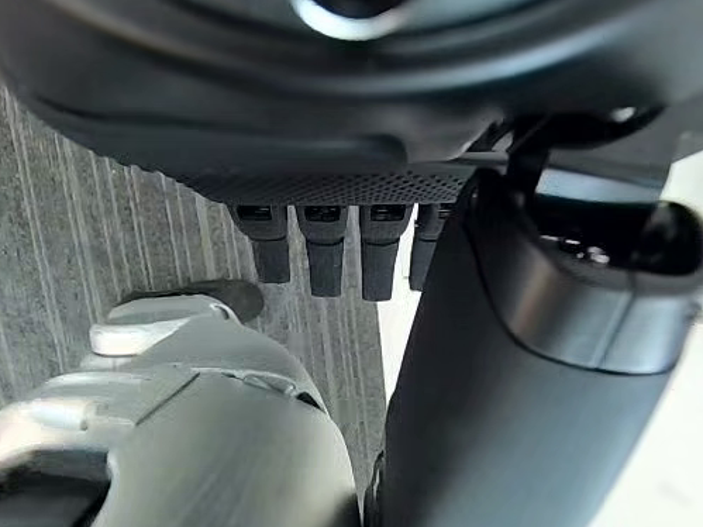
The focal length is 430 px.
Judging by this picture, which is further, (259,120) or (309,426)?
(309,426)

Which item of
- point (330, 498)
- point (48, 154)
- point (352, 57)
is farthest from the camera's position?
point (48, 154)

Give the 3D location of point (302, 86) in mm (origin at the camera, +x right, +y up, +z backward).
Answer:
(-6, 21, -50)

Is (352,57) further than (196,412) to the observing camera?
No

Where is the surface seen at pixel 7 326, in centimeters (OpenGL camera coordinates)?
(-42.8, -7.8, -52.6)

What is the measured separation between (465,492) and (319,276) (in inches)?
5.14

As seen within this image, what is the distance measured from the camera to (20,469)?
88mm

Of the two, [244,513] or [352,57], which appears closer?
[352,57]

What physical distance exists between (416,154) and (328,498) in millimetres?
84

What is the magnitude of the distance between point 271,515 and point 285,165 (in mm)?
72

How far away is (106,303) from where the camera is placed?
56.7cm

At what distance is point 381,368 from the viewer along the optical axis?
2.441 ft

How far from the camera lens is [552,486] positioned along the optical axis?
0.06m

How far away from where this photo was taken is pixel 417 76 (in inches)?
1.93

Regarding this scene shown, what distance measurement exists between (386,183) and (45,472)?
98mm

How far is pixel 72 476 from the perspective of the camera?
0.08 metres

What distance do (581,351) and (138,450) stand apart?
9.1 centimetres

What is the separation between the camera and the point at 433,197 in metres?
0.11

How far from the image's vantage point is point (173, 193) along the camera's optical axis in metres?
0.60

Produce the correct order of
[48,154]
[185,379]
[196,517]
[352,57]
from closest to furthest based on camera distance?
[352,57], [196,517], [185,379], [48,154]

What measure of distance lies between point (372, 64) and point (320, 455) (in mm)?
98

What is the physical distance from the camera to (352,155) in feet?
0.21

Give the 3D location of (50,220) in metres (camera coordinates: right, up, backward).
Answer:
(-0.382, 0.054, -0.541)
